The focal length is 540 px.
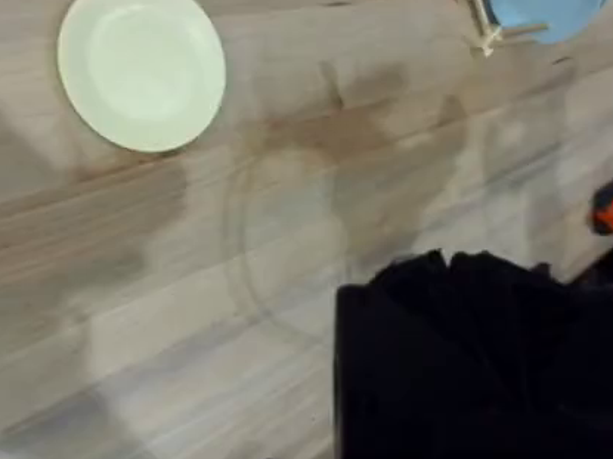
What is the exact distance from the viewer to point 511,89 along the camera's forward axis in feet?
2.141

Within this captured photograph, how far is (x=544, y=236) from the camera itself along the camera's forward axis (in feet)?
2.499

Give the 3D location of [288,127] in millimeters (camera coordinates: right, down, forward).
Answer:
(-15, -86, 453)

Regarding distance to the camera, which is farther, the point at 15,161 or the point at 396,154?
the point at 396,154

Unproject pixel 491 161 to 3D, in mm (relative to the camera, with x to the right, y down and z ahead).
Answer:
(226, -83, 649)

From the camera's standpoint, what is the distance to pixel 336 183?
49.6 cm

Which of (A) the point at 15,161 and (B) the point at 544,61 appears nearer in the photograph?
(A) the point at 15,161

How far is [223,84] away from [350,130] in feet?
0.462

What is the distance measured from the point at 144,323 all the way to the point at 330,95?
24.7 cm

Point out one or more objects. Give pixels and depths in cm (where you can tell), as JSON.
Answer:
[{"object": "small wooden dish rack", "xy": [494, 14], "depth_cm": 59.1}, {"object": "pale cream-yellow plate", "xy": [144, 62], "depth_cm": 36.7}, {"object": "dark mass", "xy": [491, 366]}]

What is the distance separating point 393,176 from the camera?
1.784 ft

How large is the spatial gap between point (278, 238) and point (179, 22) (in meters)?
0.186

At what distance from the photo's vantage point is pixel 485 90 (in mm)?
618

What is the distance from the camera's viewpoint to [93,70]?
34.9 centimetres

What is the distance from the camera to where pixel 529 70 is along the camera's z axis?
26.39 inches

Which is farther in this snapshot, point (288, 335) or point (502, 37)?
point (502, 37)

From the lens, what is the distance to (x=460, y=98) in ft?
1.945

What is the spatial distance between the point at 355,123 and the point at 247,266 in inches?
6.64
